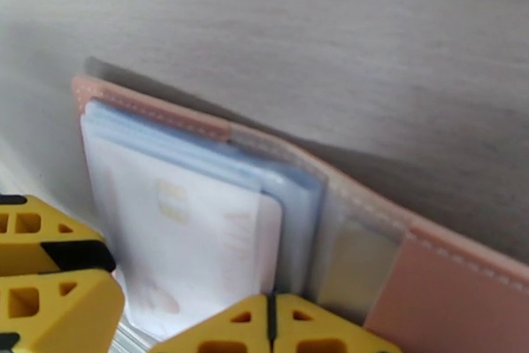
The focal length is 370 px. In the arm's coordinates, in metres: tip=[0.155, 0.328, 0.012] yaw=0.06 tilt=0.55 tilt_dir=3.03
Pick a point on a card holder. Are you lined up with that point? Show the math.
Card holder: pixel (479, 321)
Where the gripper would land: (295, 301)
Offset right in the image ≈ 0.045 m
Offset up in the image ≈ 0.023 m, after correcting for the viewing angle (in raw pixels, the point is below the landing spot)
Image right, in the arm's axes = (cos(yaw), sin(yaw)) = (cos(0.06), sin(0.06)) = (0.998, 0.060)
Image up, in the arm's axes = (-sin(yaw), cos(yaw)) = (-0.060, 0.998)
Move = offset right × image right + offset up × image up = 0.045 × (0.998, 0.060) + 0.023 × (-0.060, 0.998) = (0.044, 0.026) m
New position = tip + move = (0.155, 0.328) + (0.044, 0.026) = (0.199, 0.354) m
Distance to move = √(0.044² + 0.026²) = 0.051 m
Lined up (within 0.02 m)? 0.051 ≥ 0.02, so no
